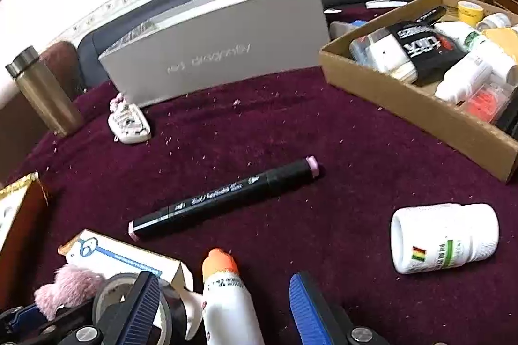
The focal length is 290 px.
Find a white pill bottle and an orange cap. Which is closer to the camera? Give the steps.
White pill bottle: at (442, 238), depth: about 10.5 cm
Orange cap: at (220, 263), depth: about 15.9 cm
Depths: 10.5 < 15.9
Answer: white pill bottle
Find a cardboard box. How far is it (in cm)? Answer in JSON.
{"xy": [424, 104], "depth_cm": 16.1}
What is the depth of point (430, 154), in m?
0.167
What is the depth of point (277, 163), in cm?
21.8
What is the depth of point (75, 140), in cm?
42.9
